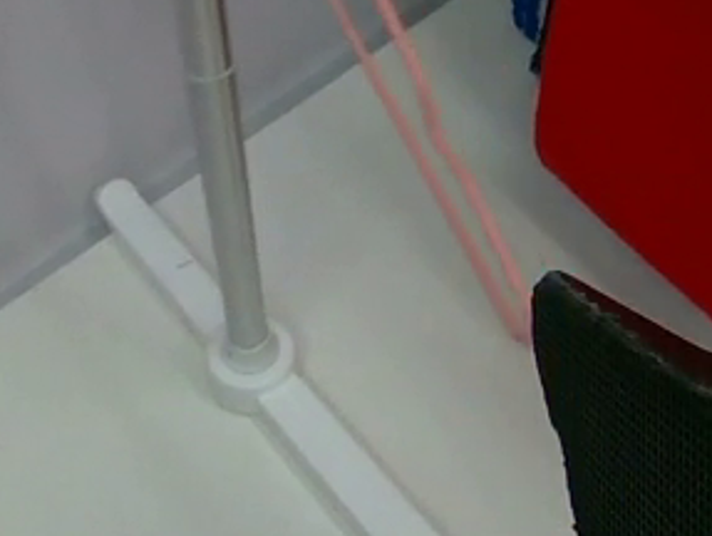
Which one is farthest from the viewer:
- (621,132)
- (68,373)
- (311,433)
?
(68,373)

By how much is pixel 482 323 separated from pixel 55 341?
0.936ft

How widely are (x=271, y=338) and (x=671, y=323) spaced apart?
0.241m

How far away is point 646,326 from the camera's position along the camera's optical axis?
12.4 centimetres

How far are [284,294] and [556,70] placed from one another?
23.0cm

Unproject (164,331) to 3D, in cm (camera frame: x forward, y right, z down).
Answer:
(64.9, -12.9, 4.2)

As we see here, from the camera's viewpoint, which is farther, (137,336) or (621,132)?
(137,336)

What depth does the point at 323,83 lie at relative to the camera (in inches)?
30.28

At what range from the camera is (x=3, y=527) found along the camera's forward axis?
582 millimetres

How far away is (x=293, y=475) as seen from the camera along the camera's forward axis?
58.3 centimetres

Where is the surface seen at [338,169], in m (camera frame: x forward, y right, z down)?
(0.711, -0.014, -0.072)

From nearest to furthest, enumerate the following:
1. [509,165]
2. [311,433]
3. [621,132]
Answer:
[621,132], [311,433], [509,165]

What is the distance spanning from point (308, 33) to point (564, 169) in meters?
0.264

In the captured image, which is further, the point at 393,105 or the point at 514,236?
the point at 393,105

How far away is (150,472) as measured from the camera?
1.945ft

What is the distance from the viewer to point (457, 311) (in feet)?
2.083

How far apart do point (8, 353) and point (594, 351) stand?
1.934 ft

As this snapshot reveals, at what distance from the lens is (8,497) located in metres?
0.592

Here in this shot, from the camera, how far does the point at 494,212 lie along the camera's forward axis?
0.677 meters

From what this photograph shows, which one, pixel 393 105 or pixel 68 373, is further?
pixel 393 105

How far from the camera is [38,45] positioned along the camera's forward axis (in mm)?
587

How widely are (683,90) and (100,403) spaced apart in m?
0.392

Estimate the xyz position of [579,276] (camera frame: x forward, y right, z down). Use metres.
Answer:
(0.640, 0.140, 0.004)
